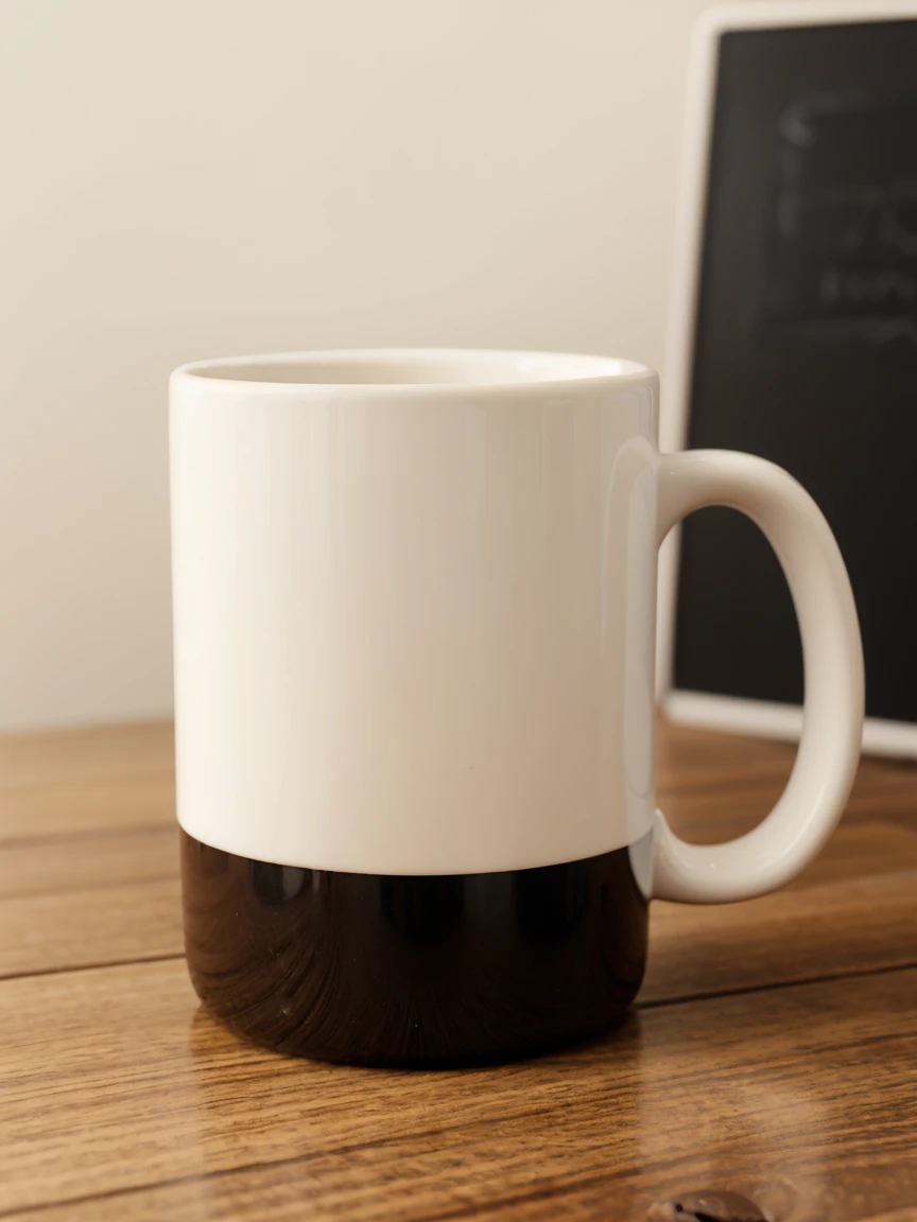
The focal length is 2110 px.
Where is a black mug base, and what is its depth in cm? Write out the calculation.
Position in the image: (412, 956)
Opposite edges: (188, 952), (643, 963)
Apparent size = √((643 - 188)² + (963 - 952)²) = 455 px
Real size ≈ 7.7 cm
Depth = focal length · real size / apparent size = 2110 · 7.7 / 455 = 35.7 cm
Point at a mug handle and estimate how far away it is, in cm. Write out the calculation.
Position in the image: (822, 681)
Opposite edges: (771, 890), (774, 465)
Apparent size = √((774 - 771)² + (890 - 465)²) = 425 px
Real size ≈ 7.7 cm
Depth = focal length · real size / apparent size = 2110 · 7.7 / 425 = 38.2 cm
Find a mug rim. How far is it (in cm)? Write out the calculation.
Position in the image: (415, 359)
Opposite edges: (173, 372), (653, 369)
Apparent size = √((653 - 173)² + (372 - 369)²) = 480 px
Real size ≈ 9.0 cm
Depth = focal length · real size / apparent size = 2110 · 9.0 / 480 = 39.6 cm
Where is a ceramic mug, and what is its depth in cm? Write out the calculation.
Position in the image: (450, 693)
Opposite edges: (435, 1060), (465, 355)
Apparent size = √((465 - 435)² + (1060 - 355)²) = 706 px
Real size ≈ 11.8 cm
Depth = focal length · real size / apparent size = 2110 · 11.8 / 706 = 35.3 cm
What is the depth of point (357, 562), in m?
0.34
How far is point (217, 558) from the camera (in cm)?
35.6
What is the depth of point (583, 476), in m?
0.35
